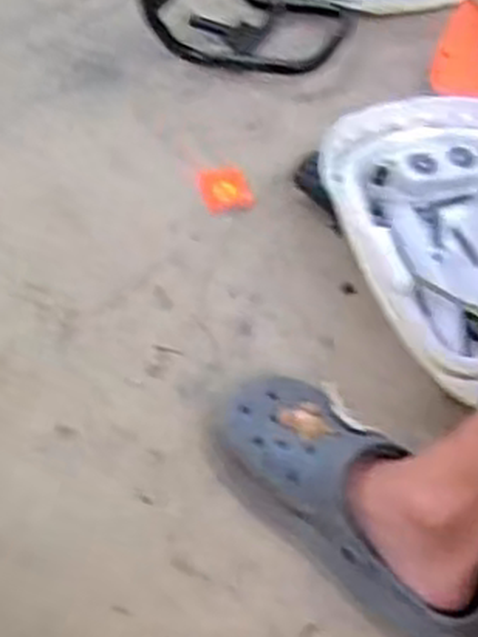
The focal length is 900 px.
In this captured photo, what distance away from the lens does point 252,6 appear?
1224mm

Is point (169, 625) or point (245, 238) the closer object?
point (169, 625)

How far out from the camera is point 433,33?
1230mm

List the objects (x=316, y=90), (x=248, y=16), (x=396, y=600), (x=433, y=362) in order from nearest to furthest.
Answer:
(x=396, y=600)
(x=433, y=362)
(x=316, y=90)
(x=248, y=16)

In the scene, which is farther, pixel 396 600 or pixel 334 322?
pixel 334 322

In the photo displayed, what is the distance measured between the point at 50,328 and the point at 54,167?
0.804ft

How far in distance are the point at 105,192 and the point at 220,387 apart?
295 mm

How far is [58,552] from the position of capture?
0.69m

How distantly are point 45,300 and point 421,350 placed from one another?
1.155 ft

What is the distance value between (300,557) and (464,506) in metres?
0.14

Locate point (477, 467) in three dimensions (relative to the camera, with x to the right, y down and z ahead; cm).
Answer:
(15.8, 9.9, 60.4)

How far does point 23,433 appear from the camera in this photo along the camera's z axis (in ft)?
2.49

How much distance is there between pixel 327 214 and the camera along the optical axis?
3.044 ft

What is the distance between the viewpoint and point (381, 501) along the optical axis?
25.37 inches

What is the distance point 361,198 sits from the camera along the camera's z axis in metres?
0.87

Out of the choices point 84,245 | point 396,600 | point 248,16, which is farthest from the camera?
point 248,16

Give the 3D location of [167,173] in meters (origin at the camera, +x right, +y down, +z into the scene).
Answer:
(-0.080, -0.164, 1.006)

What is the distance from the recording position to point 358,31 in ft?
3.82

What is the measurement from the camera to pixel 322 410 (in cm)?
71.5

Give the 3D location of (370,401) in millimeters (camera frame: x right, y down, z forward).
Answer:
(116, 72, 800)

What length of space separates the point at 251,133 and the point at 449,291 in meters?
0.32

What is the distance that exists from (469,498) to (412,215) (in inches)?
14.05

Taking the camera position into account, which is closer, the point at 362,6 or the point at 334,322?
the point at 334,322
